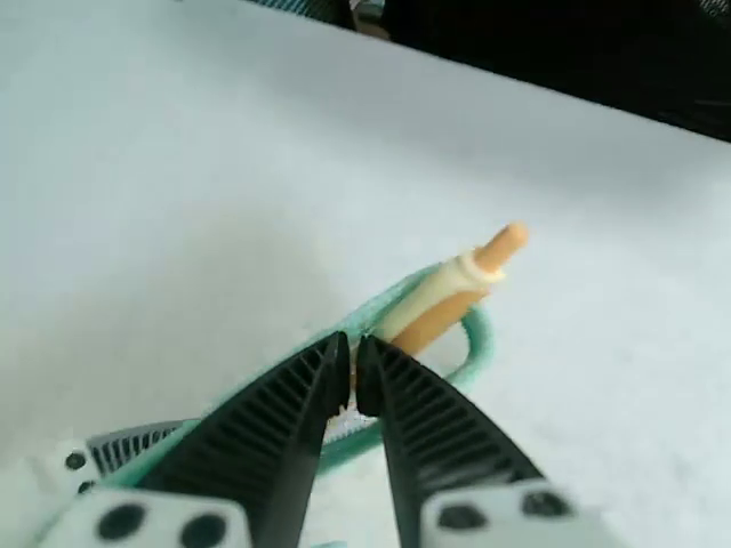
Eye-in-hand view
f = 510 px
please estimate depth for the spot at pixel <651, 238>
Give it in metres. Answer in a sentence.
Answer:
The distance from the camera to the spot at pixel <651, 238> is 0.347 metres.
How far is the spot at pixel <659, 491> from me, looking through this camera? Give it in metres. Answer in a sentence.
Answer:
The z-distance from the camera to the spot at pixel <659, 491> is 0.298 metres.
Is distance camera to the spot at pixel <324, 123> smaller than 0.8 metres? Write 1 for yes and 0 for no.
Answer:
1
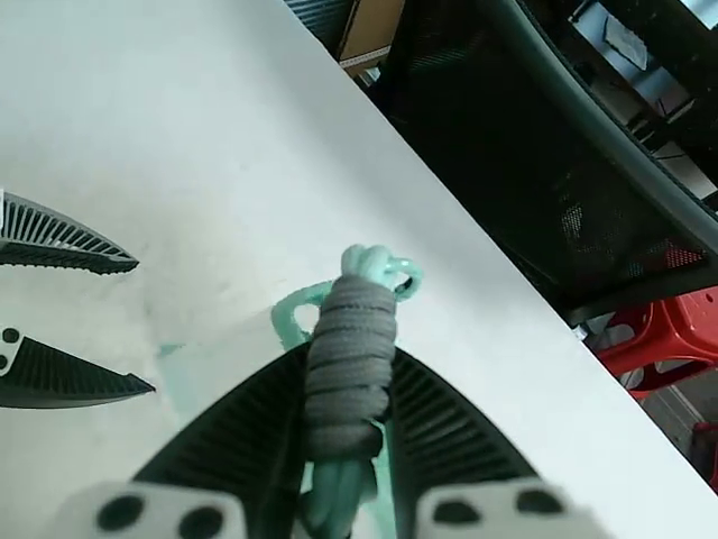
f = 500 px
please estimate depth for the red stool located at <673, 336>
Give it in metres. Answer in a sentence.
Answer:
The distance from the camera to the red stool located at <673, 336> is 1.067 metres.
How far is the spot at pixel <111, 407> from me, looking through this camera? Give it in metres. Answer in a sentence.
Answer:
The z-distance from the camera to the spot at pixel <111, 407> is 0.331 metres.
Is distance camera to the spot at pixel <374, 155> smaller than 0.7 metres? Write 1 for yes and 0 for no.
Answer:
1
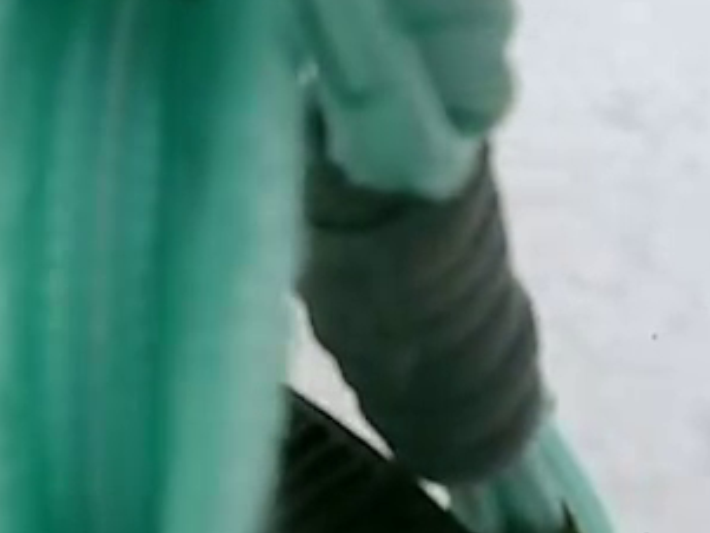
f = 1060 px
please estimate depth for the spot at pixel <685, 279>
Give it in metres. Answer in a sentence.
Answer:
The distance from the camera to the spot at pixel <685, 279> is 0.301 metres.
How far is the spot at pixel <659, 137> from me, looking through this camera? Give it in metres. Answer in a sentence.
Answer:
The z-distance from the camera to the spot at pixel <659, 137> is 0.331 metres.
Is distance camera to the spot at pixel <689, 423> smaller than 0.2 metres? Write 1 for yes and 0 for no.
Answer:
0
